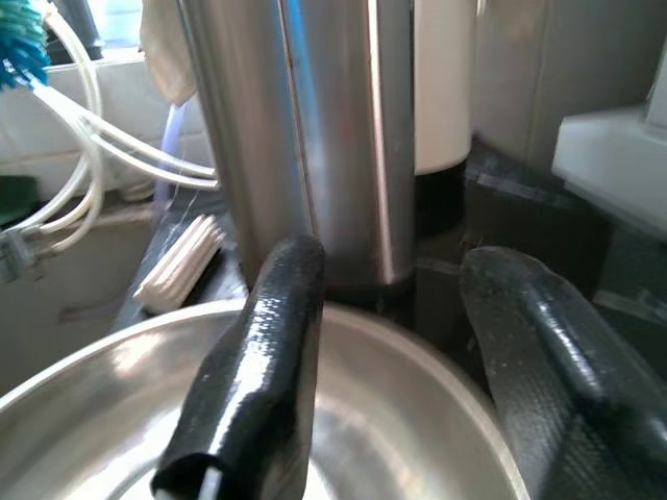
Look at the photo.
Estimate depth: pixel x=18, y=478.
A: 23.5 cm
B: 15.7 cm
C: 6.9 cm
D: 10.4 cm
B
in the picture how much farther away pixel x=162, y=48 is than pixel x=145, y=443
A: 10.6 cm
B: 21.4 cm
A
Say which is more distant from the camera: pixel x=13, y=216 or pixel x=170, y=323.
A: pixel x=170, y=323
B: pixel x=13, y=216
B
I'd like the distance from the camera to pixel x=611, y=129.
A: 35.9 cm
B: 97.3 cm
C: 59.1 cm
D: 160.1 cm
A
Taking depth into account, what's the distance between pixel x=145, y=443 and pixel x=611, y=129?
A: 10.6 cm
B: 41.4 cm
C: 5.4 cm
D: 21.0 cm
B
